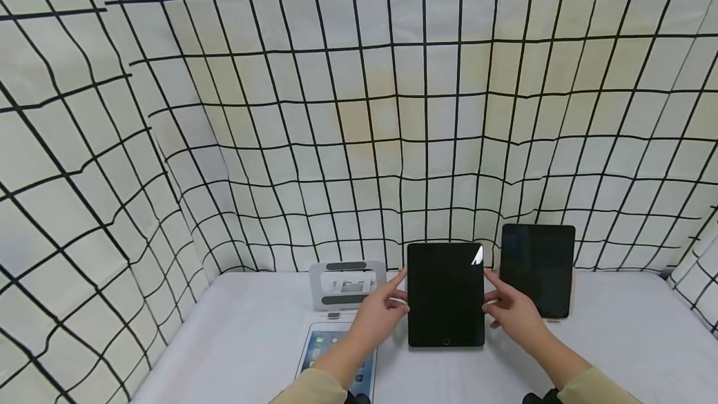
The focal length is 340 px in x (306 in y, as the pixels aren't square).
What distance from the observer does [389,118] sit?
58.2 centimetres

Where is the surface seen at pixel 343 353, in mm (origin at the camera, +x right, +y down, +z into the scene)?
(-20, 230, 471)

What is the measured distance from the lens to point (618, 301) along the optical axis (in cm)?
60.6

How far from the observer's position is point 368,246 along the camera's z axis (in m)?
0.75

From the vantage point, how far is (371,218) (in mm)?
718

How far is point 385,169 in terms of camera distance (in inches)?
25.50

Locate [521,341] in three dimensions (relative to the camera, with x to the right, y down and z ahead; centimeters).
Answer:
(24.2, 23.1, 47.7)

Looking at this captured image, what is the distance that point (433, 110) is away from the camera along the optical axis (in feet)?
1.82

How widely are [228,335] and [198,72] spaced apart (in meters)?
0.52

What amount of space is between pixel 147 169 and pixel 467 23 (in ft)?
1.79

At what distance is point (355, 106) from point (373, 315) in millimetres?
378

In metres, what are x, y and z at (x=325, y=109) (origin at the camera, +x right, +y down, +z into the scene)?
(-0.056, -0.174, 0.580)

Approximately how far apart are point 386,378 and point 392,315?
4.67 inches

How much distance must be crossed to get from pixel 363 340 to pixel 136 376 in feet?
1.22

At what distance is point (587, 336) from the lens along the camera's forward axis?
0.56 metres

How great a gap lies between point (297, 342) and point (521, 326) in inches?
15.43

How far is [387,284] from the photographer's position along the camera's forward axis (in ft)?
1.85

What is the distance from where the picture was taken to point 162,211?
60.6 centimetres
